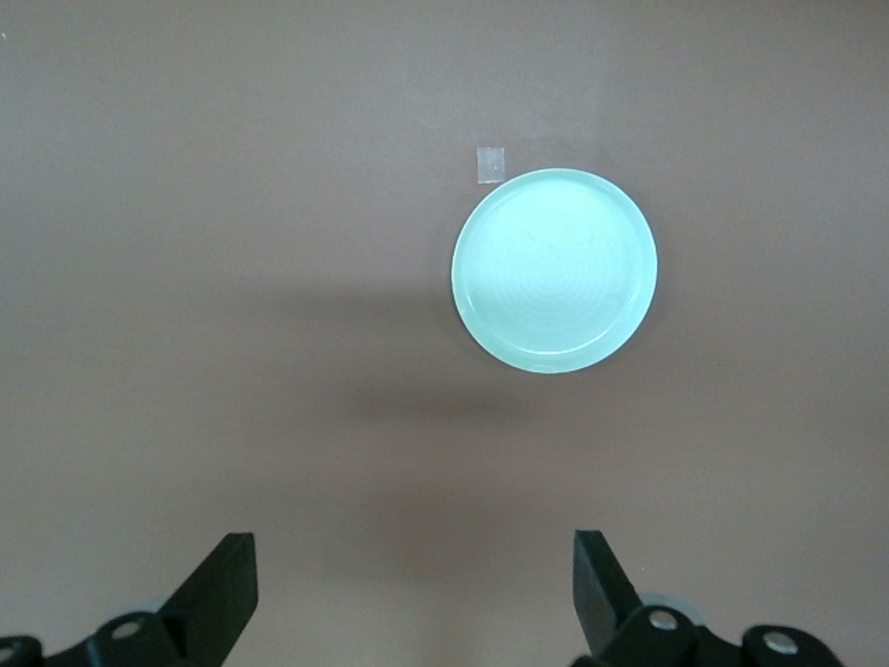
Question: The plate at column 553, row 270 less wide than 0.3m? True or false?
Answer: True.

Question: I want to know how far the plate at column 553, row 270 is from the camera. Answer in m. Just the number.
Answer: 0.496

